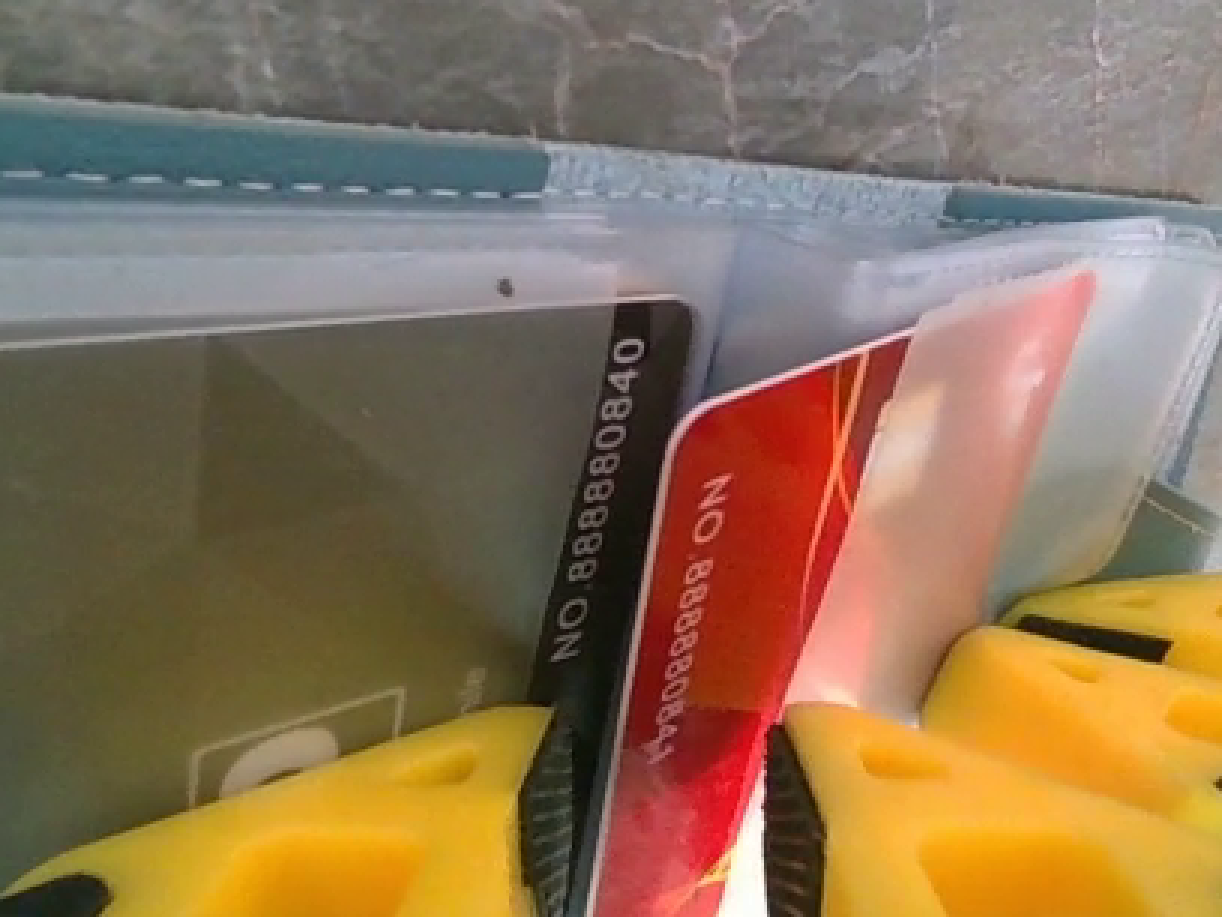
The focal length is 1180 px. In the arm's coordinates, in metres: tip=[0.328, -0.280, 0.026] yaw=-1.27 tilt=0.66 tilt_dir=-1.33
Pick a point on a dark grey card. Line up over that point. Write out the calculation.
Dark grey card: at (190, 528)
Going straight down, the gripper lands at: (665, 756)
Error right in the picture ≈ -0.029 m
Error up in the picture ≈ 0.034 m
Picture right, in the arm's axes = (cos(yaw), sin(yaw)) = (cos(-1.27), sin(-1.27)) = (0.296, -0.955)
Picture up, in the arm's axes = (-sin(yaw), cos(yaw)) = (0.955, 0.296)
Move = error right · picture right + error up · picture up = -0.029 · (0.296, -0.955) + 0.034 · (0.955, 0.296) = (0.024, 0.038) m
New position = tip + move = (0.328, -0.280) + (0.024, 0.038) = (0.352, -0.242) m
Distance to move = √(0.024² + 0.038²) = 0.045 m
Lined up before moving (within 0.02 m)? 0.045 ≥ 0.02, so no
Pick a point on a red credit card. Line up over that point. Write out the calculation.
Red credit card: at (786, 528)
Going straight down, the gripper lands at: (665, 756)
Error right in the picture ≈ 0.011 m
Error up in the picture ≈ 0.019 m
Picture right, in the arm's axes = (cos(yaw), sin(yaw)) = (cos(-1.27), sin(-1.27)) = (0.296, -0.955)
Picture up, in the arm's axes = (-sin(yaw), cos(yaw)) = (0.955, 0.296)
Move = error right · picture right + error up · picture up = 0.011 · (0.296, -0.955) + 0.019 · (0.955, 0.296) = (0.021, -0.005) m
New position = tip + move = (0.328, -0.280) + (0.021, -0.005) = (0.349, -0.285) m
Distance to move = √(0.021² + (-0.005)²) = 0.022 m
Lined up before moving (within 0.02 m)? 0.022 ≥ 0.02, so no
